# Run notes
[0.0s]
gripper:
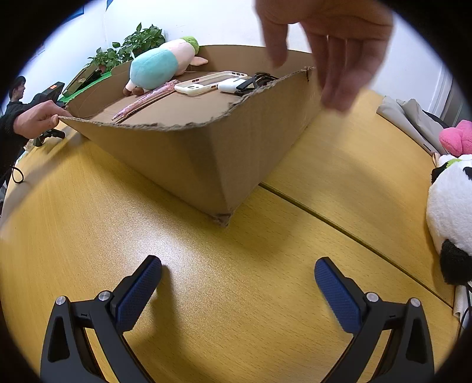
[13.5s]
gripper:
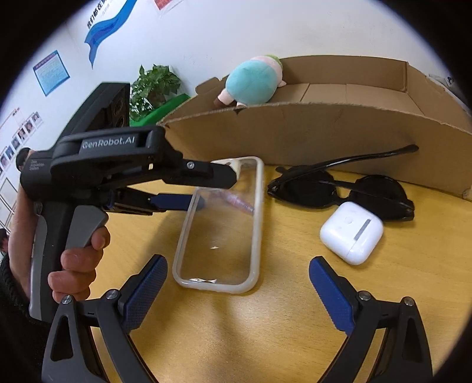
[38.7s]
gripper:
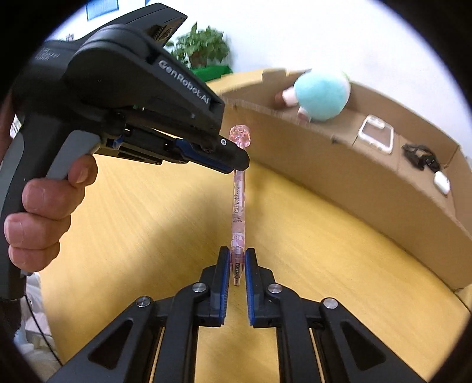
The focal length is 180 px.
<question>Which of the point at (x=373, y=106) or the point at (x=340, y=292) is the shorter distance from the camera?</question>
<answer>The point at (x=340, y=292) is closer.</answer>
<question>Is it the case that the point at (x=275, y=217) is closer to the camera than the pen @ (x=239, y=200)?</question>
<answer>No.</answer>
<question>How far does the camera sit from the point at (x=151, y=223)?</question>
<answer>Looks like 8.5 inches.</answer>
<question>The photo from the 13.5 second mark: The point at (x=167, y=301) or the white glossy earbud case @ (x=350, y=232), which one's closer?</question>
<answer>It looks like the white glossy earbud case @ (x=350, y=232) is nearer.</answer>
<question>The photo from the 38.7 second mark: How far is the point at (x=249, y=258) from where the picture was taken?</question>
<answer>4.2 inches.</answer>
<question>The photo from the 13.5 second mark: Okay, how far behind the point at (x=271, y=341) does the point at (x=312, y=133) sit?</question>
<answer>Roughly 2.3 inches farther from the camera.</answer>
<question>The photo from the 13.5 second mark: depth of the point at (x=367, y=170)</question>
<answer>5.7 inches or so.</answer>
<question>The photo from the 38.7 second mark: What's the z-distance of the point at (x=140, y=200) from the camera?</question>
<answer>That's 9.6 inches.</answer>
